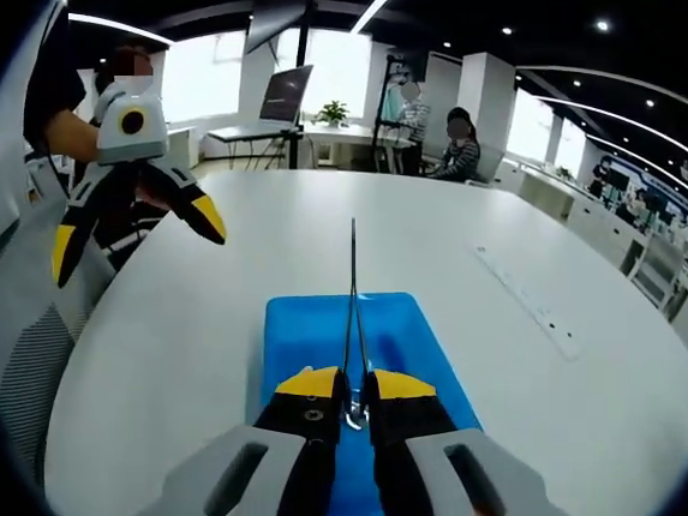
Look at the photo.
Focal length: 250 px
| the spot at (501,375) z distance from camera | 19 centimeters |
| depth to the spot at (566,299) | 30 centimeters |
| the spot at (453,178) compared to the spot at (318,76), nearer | The spot at (453,178) |
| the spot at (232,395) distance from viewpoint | 17 centimeters |
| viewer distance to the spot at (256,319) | 24 centimeters |
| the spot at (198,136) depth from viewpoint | 361 centimeters |
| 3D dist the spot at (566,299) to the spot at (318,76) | 451 centimeters |
